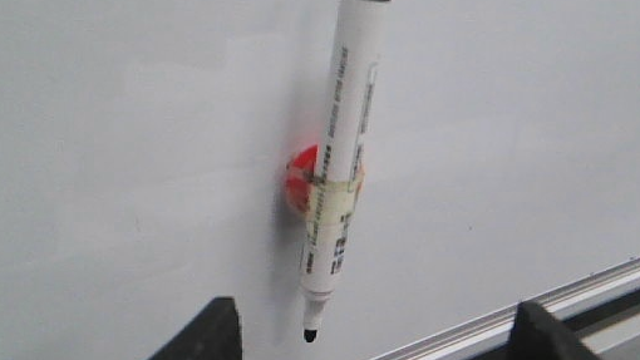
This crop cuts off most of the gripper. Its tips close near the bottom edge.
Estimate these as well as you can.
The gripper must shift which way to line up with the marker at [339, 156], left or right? Left.
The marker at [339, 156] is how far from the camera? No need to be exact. 201 mm.
